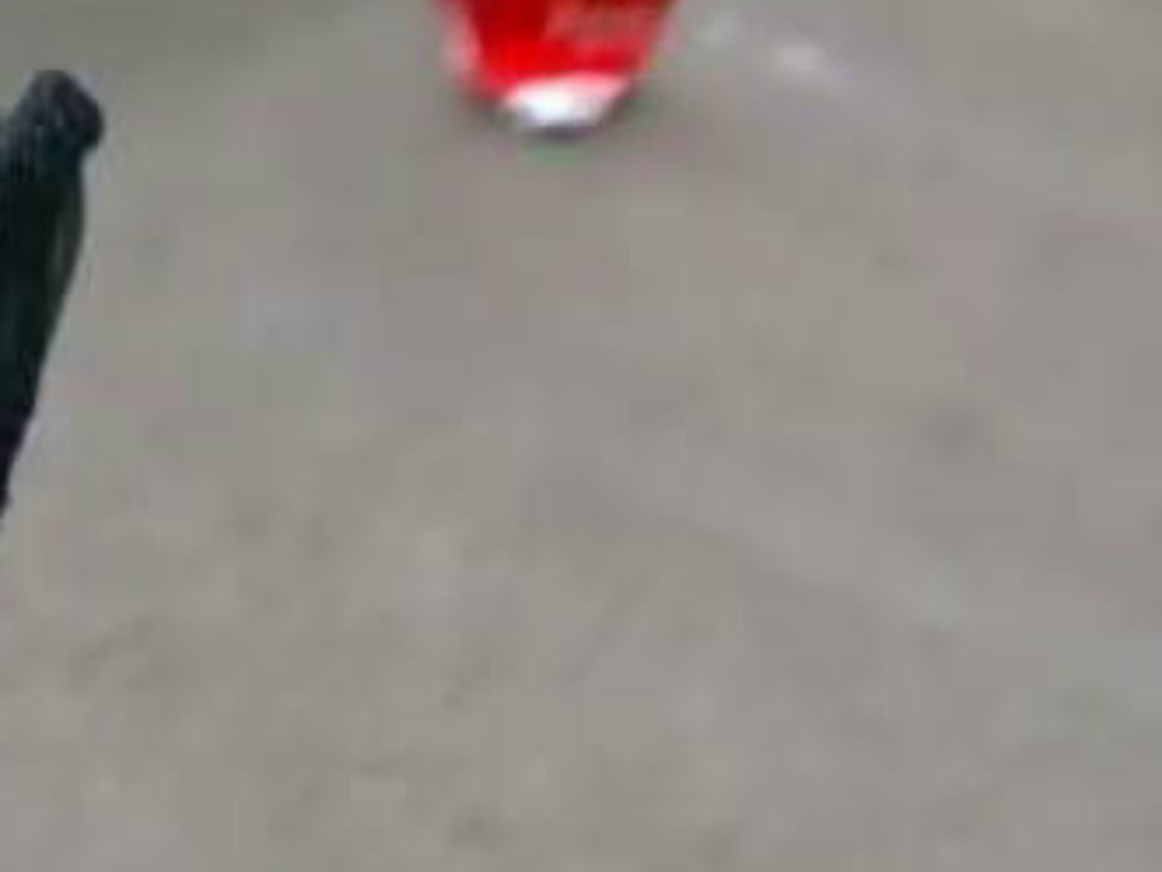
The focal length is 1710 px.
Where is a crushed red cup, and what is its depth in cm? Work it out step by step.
Location: (551, 5)
Edge pixels: (447, 26), (663, 34)
Apparent span = √((663 - 447)² + (34 - 26)²) = 216 px
Real span ≈ 12.7 cm
Depth = focal length · real span / apparent span = 1710 · 12.7 / 216 = 100.5 cm
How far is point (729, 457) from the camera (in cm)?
76.8
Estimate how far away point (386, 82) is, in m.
1.023
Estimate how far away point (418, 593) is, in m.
0.673
